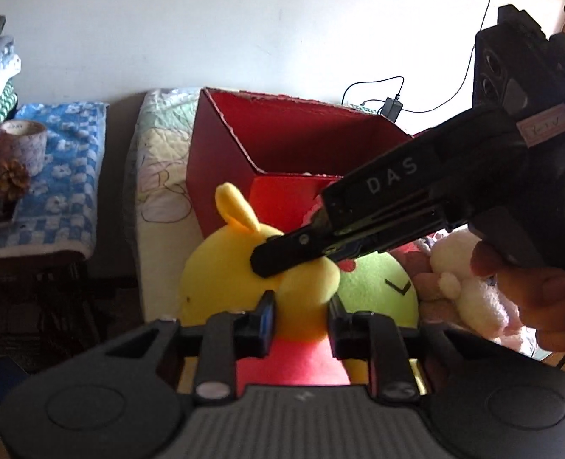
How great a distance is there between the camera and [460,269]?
24.6cm

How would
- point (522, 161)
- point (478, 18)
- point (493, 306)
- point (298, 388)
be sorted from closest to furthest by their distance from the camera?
point (298, 388), point (522, 161), point (493, 306), point (478, 18)

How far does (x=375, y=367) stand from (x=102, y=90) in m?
0.750

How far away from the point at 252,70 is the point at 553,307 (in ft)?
2.478

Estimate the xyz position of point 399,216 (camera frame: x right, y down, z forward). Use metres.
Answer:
(0.047, -0.005, 0.122)

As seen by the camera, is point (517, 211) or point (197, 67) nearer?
point (517, 211)

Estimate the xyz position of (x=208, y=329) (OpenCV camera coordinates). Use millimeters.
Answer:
(-23, 30, 91)

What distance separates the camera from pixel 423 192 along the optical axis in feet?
0.344

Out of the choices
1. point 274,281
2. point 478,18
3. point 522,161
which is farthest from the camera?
point 478,18

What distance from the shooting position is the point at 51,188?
33.0 cm

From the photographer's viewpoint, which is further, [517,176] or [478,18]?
[478,18]

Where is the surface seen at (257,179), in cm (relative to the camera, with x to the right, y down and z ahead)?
(-1.7, -3.3, 21.0)

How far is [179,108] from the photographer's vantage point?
565 mm

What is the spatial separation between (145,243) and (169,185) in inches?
3.97

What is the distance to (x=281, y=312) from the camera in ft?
0.437

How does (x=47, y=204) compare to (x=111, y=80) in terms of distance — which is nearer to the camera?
(x=47, y=204)

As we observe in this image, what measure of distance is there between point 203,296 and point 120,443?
0.108 meters

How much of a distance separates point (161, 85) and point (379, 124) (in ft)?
1.625

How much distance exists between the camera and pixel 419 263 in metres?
0.300

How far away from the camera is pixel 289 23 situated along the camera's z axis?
642 millimetres

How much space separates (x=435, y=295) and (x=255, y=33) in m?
0.670

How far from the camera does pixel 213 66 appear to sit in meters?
0.654

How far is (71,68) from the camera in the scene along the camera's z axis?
0.510 metres
